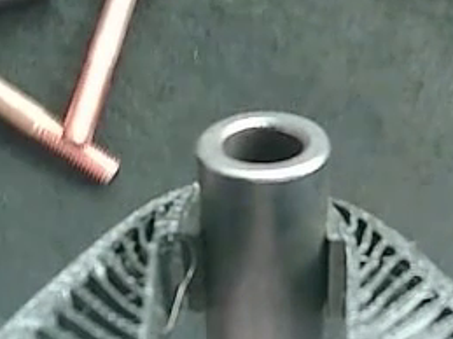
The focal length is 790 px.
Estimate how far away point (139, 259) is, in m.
0.114
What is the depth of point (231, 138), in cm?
12.6
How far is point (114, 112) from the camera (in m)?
0.292
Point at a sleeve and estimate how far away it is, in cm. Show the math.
Pixel: (264, 268)
Edge pixels: (198, 242), (329, 247)
Size in pixels = sqrt((329 - 198)**2 + (247 - 242)**2) = 131 px
Physical size ~ 2.0 cm
Depth = focal length * physical size / size in pixels = 790 * 2.0 / 131 = 12.1 cm
